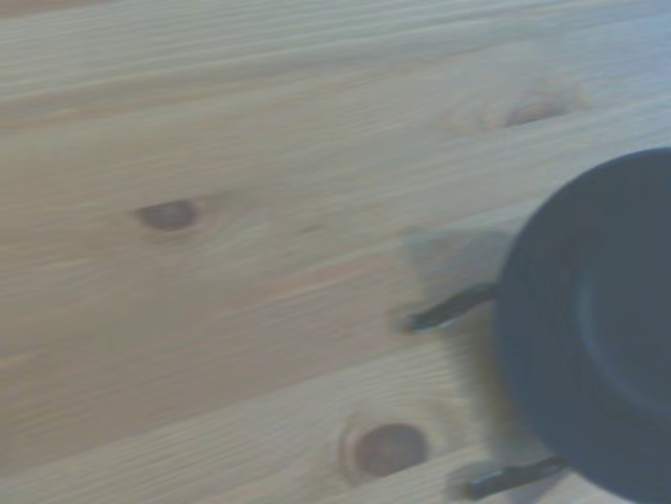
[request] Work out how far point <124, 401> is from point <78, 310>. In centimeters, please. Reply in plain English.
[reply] The direct distance between point <124, 401> and point <78, 310> works out to 4.2 cm.
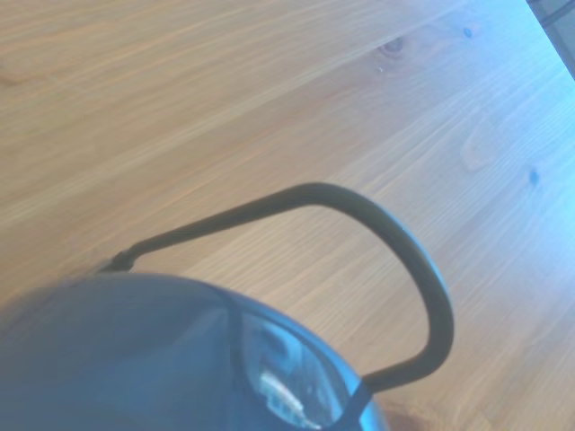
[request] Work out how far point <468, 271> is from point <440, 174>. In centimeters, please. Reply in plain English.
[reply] The direct distance between point <468, 271> and point <440, 174> works out to 5.6 cm.
